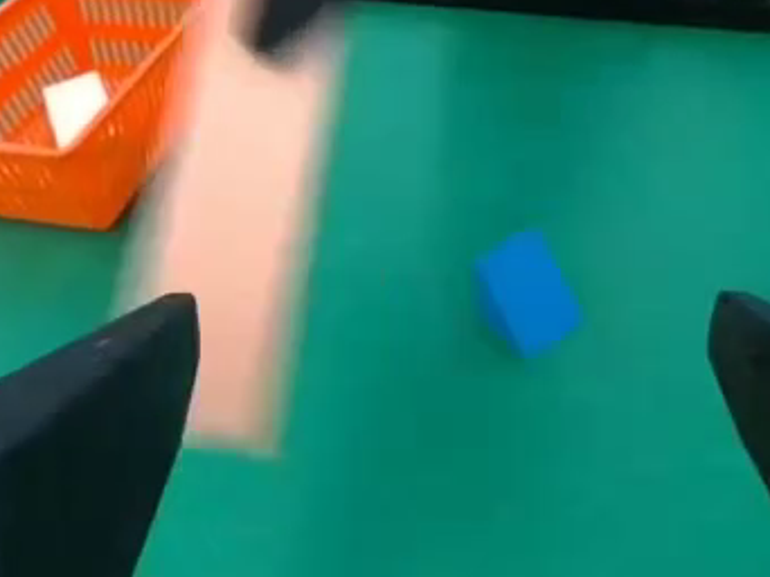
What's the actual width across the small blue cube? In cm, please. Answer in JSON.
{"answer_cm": 3.1}
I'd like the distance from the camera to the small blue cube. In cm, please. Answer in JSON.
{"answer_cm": 26.2}
